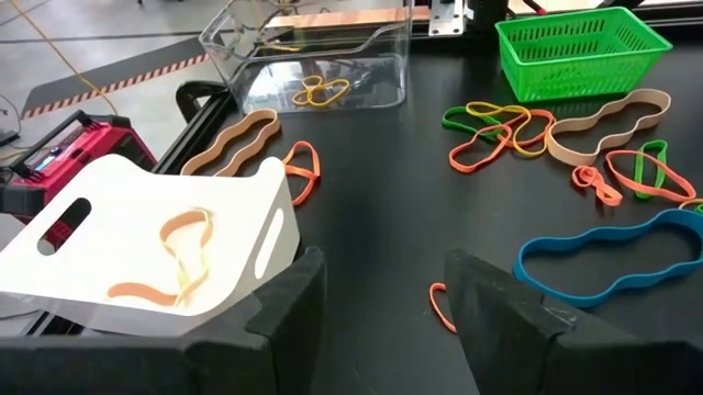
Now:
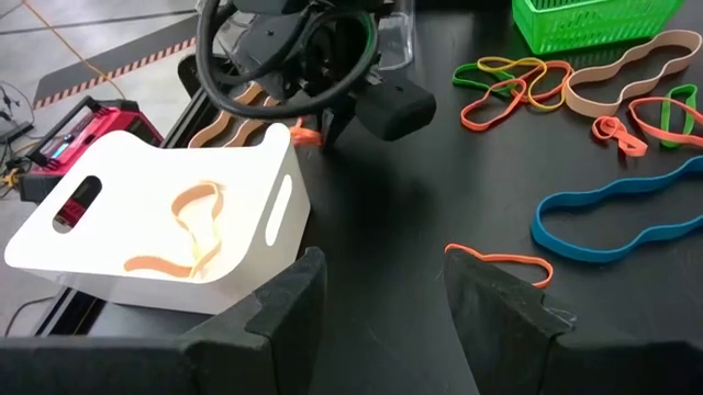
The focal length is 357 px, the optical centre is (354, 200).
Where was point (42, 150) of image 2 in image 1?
[26, 162]
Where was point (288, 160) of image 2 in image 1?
[281, 195]
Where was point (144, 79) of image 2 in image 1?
[138, 96]
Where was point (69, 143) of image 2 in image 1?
[56, 156]
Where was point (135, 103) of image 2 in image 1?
[127, 120]
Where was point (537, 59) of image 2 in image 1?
[522, 107]
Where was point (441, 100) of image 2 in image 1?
[430, 140]
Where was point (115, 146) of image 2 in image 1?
[109, 169]
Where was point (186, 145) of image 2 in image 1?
[178, 171]
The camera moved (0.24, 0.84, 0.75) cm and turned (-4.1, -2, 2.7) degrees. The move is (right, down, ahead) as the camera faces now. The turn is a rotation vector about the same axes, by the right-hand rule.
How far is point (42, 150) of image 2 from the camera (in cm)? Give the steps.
Same point in image 1: (26, 162)
Lens distortion: small
Corrected for the turn = (26, 162) rotated by (4.1, 2, -2.7) degrees = (44, 152)
Shift in x = 44 - 42 = 2 px, too small to triangulate
Estimated depth ≈ 132.0 cm
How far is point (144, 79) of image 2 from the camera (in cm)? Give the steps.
Same point in image 1: (138, 96)
Lens distortion: small
Corrected for the turn = (138, 96) rotated by (4.1, 2, -2.7) degrees = (145, 80)
Shift in x = 145 - 144 = 1 px, too small to triangulate
Estimated depth ≈ 242.0 cm
